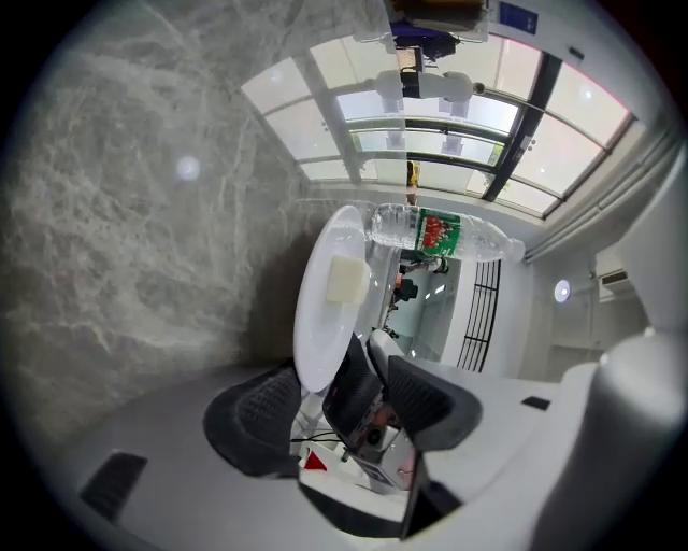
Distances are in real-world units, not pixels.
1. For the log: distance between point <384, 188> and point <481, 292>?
Approximately 5.24 m.
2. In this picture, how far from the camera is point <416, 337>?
Around 4.64 m.
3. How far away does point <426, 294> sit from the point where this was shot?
I'd estimate 4.83 m.
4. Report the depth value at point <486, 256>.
It's roughly 0.18 m from the lens.
